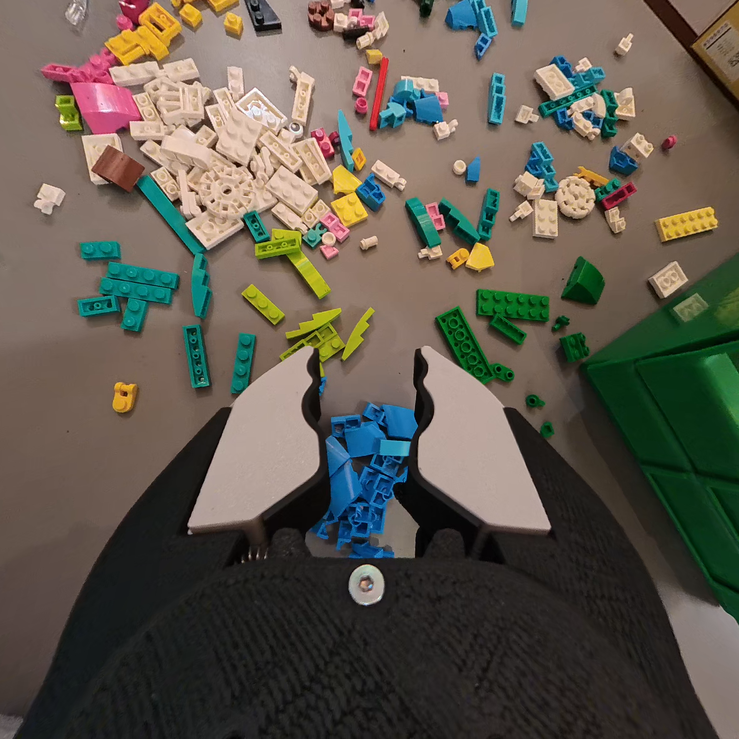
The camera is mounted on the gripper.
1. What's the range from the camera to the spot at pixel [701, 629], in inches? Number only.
7.8
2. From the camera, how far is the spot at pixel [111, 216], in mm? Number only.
161
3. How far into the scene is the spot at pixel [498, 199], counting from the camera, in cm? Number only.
19.4
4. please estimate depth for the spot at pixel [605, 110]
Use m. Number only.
0.213
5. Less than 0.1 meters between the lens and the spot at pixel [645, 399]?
No.
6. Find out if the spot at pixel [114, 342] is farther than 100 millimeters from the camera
Yes.
